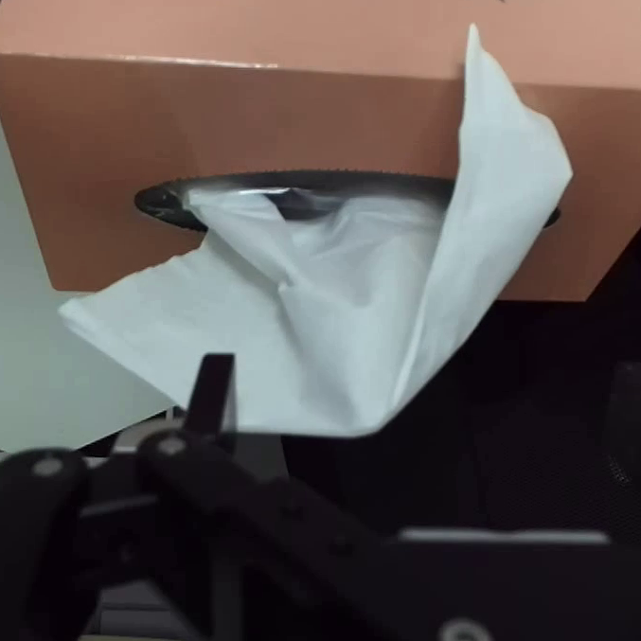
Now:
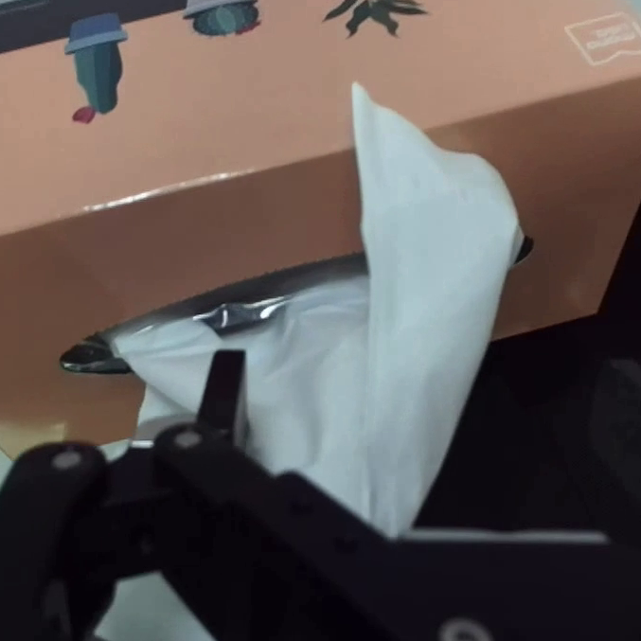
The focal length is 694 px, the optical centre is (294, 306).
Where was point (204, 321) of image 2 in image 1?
[271, 197]
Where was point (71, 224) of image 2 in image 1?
[198, 72]
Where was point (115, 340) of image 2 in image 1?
[190, 191]
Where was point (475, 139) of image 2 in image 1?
[547, 104]
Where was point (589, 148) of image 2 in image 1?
[633, 143]
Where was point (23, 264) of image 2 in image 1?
[144, 95]
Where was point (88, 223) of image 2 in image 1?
[212, 76]
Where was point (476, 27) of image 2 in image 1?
[571, 15]
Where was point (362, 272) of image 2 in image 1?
[414, 195]
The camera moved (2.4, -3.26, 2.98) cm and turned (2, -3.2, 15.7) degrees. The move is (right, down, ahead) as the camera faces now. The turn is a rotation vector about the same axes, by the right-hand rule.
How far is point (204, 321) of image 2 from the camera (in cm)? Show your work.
Same point in image 1: (271, 197)
Lens distortion: small
With the camera's turn undone = (271, 197) rotated by (-2, 3.2, -15.7) degrees = (284, 226)
Shift in y = 226 - 321 = -95 px
Pixels from centre = 226 - 306 = -80 px
Depth = (focal length × move down - pixels from centre × move ahead) / shift = (694 × (-3.26) - (-80) × 2.98) / (-95) = (-2262.44 - (-238.4)) / (-95) = -2024.04 / (-95) = 21.3 cm
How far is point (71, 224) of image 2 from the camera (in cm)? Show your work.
Same point in image 1: (198, 72)
Lens distortion: small
With the camera's turn undone = (198, 72) rotated by (-2, 3.2, -15.7) degrees = (182, 129)
Shift in x = 182 - 71 = 111 px
Pixels from centre = 182 - 294 = -112 px
Depth = (focal length × move right - pixels from centre × move ahead) / shift = (694 × 2.4 - (-112) × 2.98) / 111 = (1665.6 - (-333.76)) / 111 = 1999.36 / 111 = 18.0 cm
